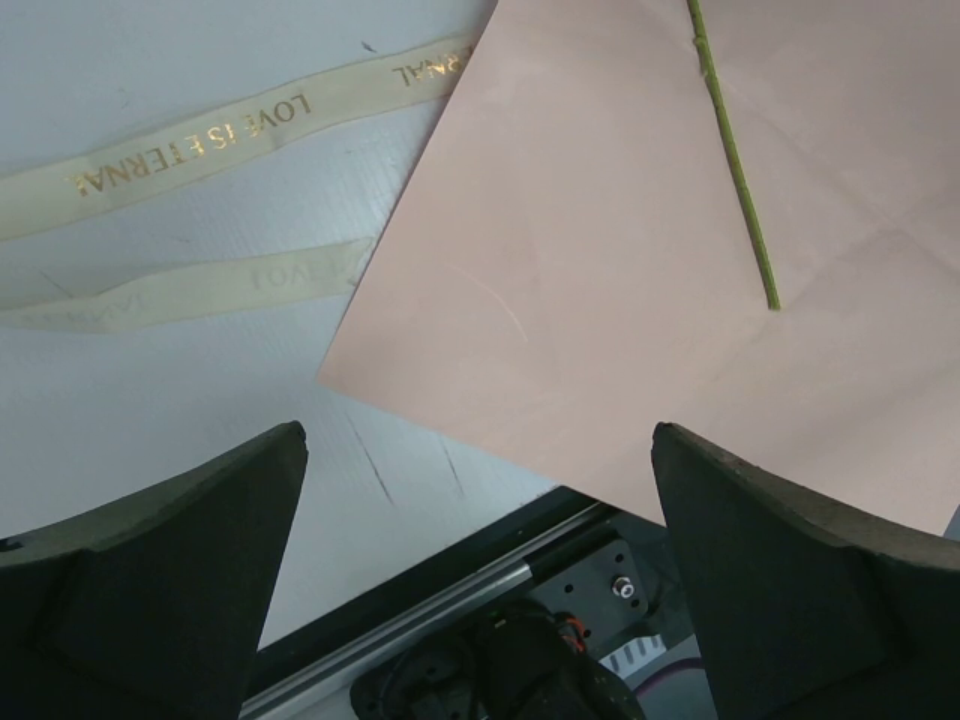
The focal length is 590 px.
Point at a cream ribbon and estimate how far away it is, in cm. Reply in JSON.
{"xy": [51, 195], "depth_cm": 25.2}
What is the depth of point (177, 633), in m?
0.09
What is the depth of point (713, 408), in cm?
40.1
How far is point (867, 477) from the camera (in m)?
0.47
